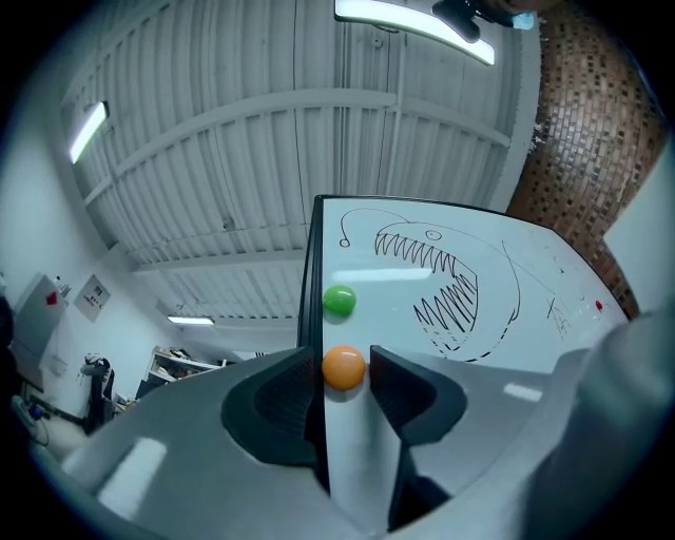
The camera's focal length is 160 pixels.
Guess how far the green magnet near (339, 302) is from the lens. In m, please. No need to be exact.
0.14m
Quick one: depth of the orange magnet near (343, 366) (m)? No need to be exact.
0.11m
How far are pixel (329, 160) and the green magnet near (339, 302) from each other (m)? No need to be exact.
1.48m
Estimate how far from the lens pixel (397, 176) is. In m, please. No need to be exact.
1.37m
